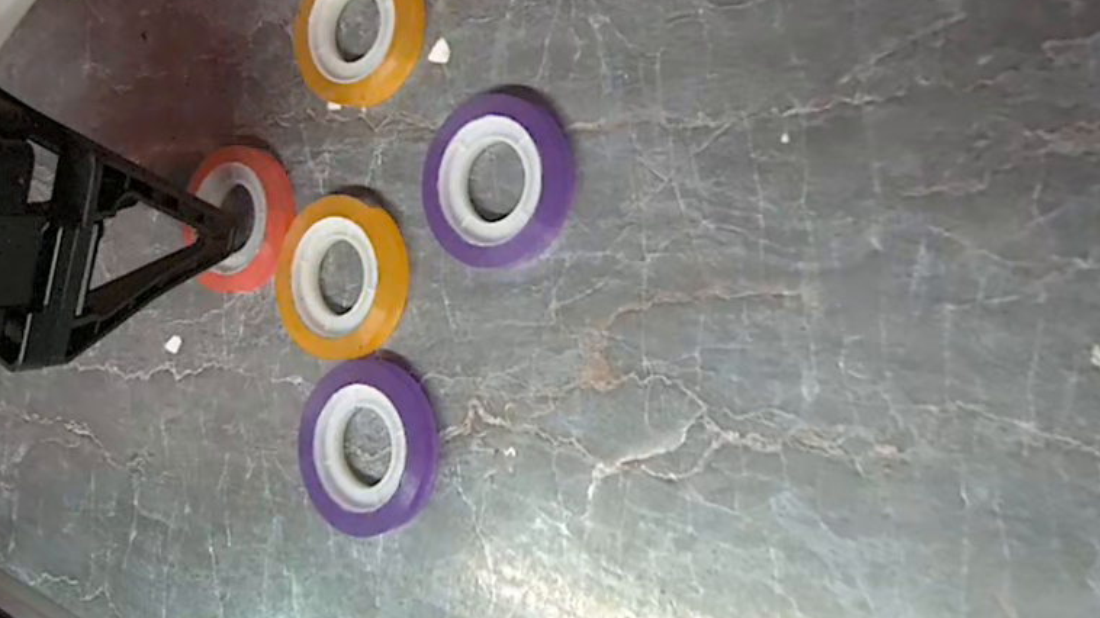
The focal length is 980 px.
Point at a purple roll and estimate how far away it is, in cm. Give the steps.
Location: (498, 121)
Edges: (499, 92), (499, 267)
Apparent span = 267 − 92 = 175 px
Real span ≈ 5.3 cm
Depth = focal length × real span / apparent span = 980 × 5.3 / 175 = 29.7 cm
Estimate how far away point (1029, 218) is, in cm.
24.8
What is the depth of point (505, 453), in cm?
31.3
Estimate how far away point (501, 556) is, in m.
0.31
